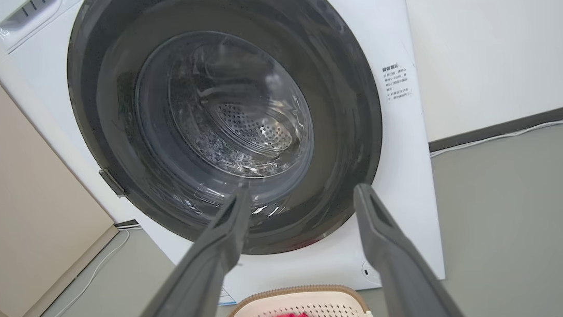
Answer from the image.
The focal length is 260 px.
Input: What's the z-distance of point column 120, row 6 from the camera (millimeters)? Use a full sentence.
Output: The distance between the lens and point column 120, row 6 is 308 millimeters.
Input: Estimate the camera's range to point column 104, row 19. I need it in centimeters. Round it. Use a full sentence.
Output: In camera coordinates, point column 104, row 19 has a depth of 32 centimeters.
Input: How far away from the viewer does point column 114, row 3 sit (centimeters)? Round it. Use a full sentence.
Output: The camera sees point column 114, row 3 at a depth of 31 centimeters.
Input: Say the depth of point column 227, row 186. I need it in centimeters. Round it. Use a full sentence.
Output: Relative to the camera, point column 227, row 186 sits at a depth of 48 centimeters.
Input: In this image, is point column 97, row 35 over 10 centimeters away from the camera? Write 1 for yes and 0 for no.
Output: 1
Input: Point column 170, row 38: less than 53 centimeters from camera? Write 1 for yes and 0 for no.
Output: 1
